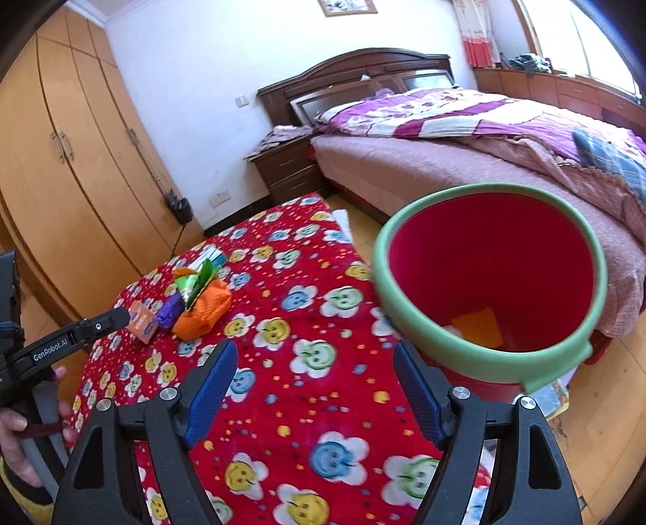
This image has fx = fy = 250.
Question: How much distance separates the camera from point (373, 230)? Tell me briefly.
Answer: Looks like 128.6 centimeters.

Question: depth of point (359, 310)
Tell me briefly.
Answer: 20.7 centimeters.

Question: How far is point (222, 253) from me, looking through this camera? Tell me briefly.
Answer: 37.5 centimeters, roughly.

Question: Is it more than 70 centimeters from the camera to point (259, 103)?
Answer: yes

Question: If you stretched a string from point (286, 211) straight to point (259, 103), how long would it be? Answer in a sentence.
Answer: It comes to 170.7 centimeters.

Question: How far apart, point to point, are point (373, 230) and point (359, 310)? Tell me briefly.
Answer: Approximately 114.2 centimeters.

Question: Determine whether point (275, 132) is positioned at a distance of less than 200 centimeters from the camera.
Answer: yes

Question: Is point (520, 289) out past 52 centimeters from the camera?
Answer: no

